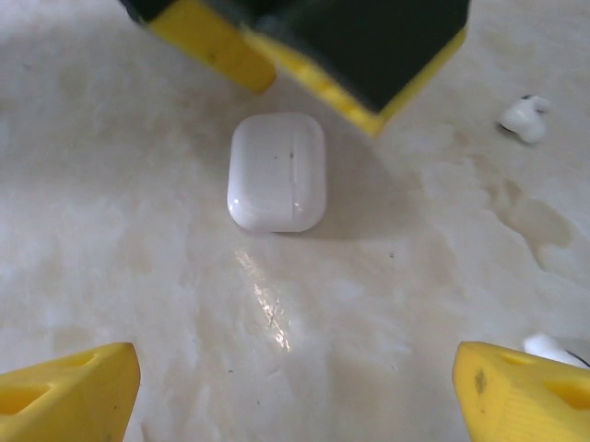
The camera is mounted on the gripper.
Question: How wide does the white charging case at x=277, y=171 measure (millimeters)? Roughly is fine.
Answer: 44 millimeters.

